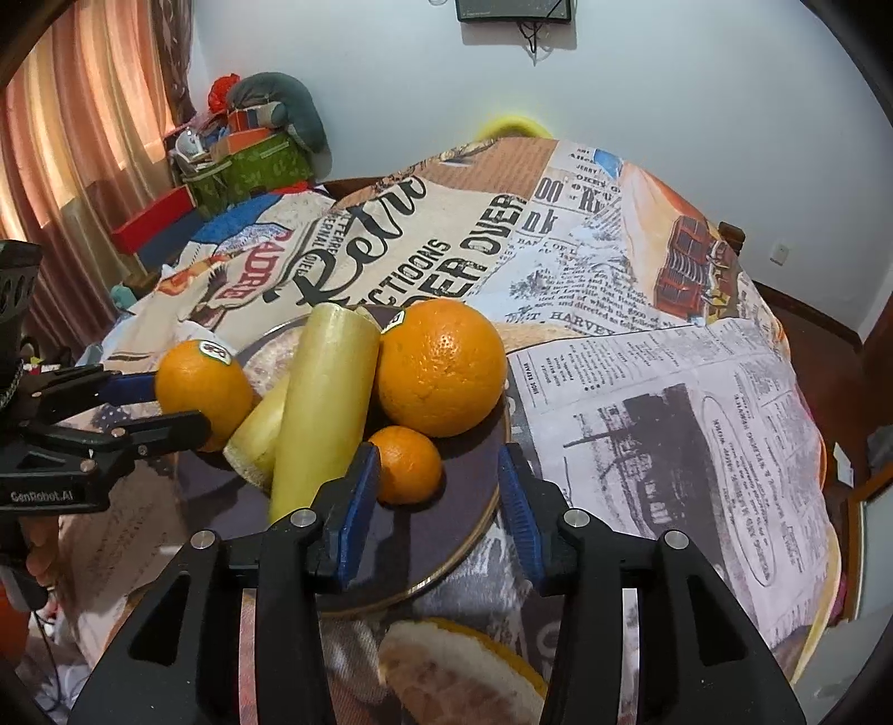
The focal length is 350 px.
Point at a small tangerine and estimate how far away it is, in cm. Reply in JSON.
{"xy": [407, 463], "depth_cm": 13.9}
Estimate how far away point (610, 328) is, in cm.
22.1
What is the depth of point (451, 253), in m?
0.325
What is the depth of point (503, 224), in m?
0.346
